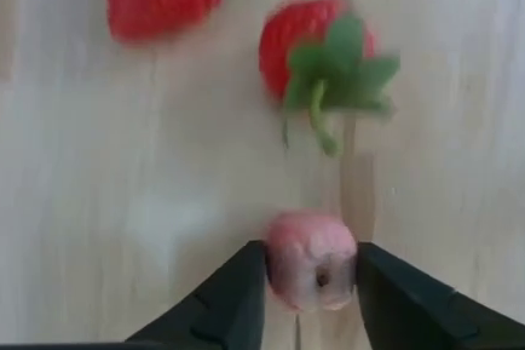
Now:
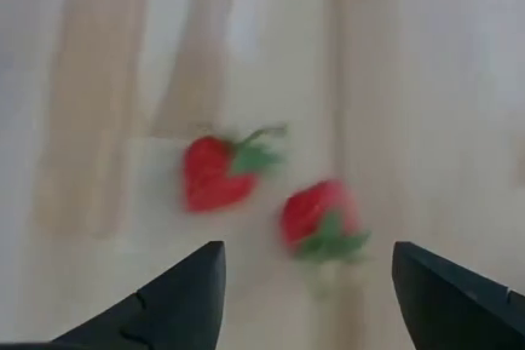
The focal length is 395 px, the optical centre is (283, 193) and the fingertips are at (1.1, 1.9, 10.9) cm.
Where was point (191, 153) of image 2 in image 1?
out of view
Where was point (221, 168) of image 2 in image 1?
out of view
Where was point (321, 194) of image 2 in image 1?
[323, 3]
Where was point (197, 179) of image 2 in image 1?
out of view
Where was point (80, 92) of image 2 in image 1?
out of view
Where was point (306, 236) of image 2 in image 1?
[301, 60]
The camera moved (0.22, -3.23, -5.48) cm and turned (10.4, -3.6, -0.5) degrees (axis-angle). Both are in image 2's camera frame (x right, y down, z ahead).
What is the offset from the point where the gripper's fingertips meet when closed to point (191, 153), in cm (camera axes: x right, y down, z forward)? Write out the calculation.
Match in image 1: out of view, so can't triangulate
Estimated depth ≈ 16.8 cm
Right of the camera = (x − centre x) × depth / focal length = (191 − 283) × 16.8 / 395 = -3.9 cm
Down from the camera = (y − centre y) × depth / focal length = (153 − 193) × 16.8 / 395 = -1.7 cm
From the fingertips = (right, down, depth) − fingertips = (-3.9, -1.7, 16.8) − (1.1, 1.9, 10.9) = (-5.0, -3.6, 5.9) cm
Between the fingers? no
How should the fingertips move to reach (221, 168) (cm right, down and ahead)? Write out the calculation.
Match in image 1: out of view, so can't triangulate
Estimated depth ≈ 16.5 cm
Right of the camera = (x − centre x) × depth / focal length = (221 − 283) × 16.5 / 395 = -2.6 cm
Down from the camera = (y − centre y) × depth / focal length = (168 − 193) × 16.5 / 395 = -1.0 cm
From the fingertips = (right, down, depth) − fingertips = (-2.6, -1.0, 16.5) − (1.1, 1.9, 10.9) = (-3.7, -2.9, 5.6) cm
Between the fingers? no
